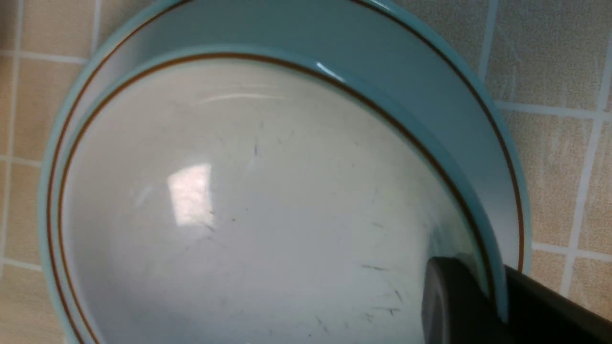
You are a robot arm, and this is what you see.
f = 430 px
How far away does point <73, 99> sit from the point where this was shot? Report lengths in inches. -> 7.2 in
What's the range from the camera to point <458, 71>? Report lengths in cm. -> 15.2 cm
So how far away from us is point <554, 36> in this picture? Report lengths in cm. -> 14.7 cm
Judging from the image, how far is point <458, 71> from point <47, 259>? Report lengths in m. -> 0.184 m
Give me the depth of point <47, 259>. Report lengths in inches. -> 7.4 in
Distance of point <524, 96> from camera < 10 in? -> yes
